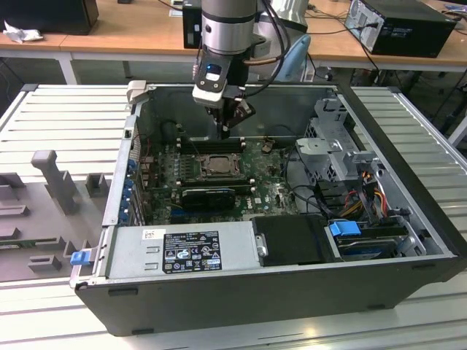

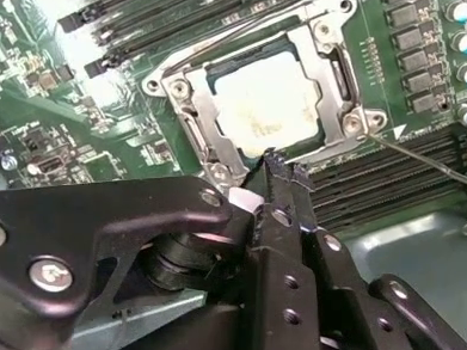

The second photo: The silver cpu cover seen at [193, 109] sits 23 cm from the camera.
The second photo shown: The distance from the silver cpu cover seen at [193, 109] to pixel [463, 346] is 16 cm.
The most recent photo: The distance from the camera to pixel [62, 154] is 24 cm.
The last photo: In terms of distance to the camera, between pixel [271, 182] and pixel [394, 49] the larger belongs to pixel [394, 49].
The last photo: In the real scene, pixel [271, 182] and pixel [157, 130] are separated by 11 cm, point to point.
